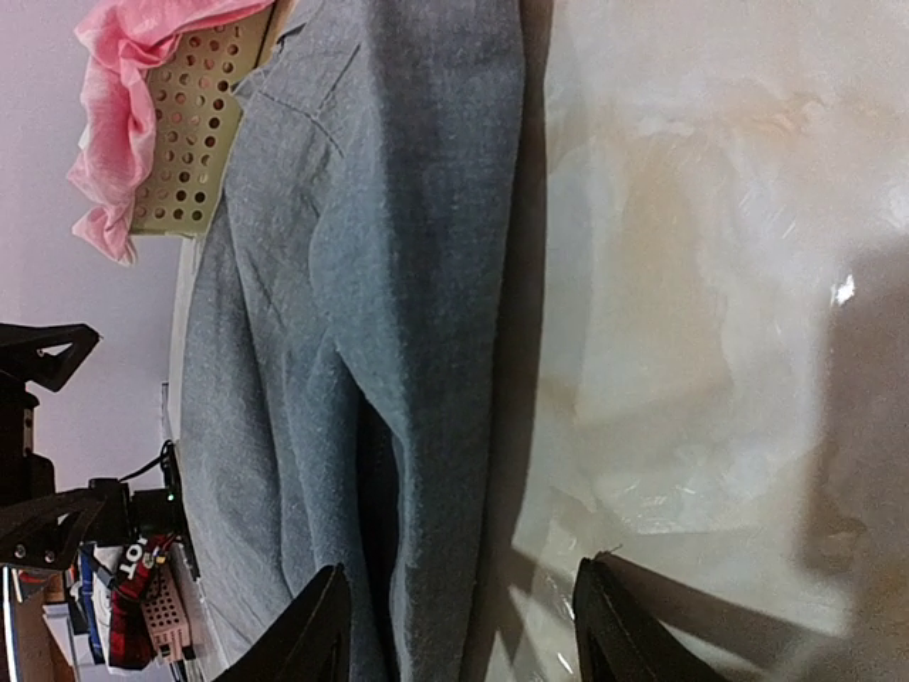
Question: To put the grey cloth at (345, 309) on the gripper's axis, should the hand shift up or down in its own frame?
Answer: up

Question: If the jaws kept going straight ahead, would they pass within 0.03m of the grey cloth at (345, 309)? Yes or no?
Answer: no

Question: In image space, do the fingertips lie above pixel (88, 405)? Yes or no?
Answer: no

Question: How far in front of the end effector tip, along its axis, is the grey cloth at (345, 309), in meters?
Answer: about 0.035m

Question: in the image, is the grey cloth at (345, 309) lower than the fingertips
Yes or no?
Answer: no

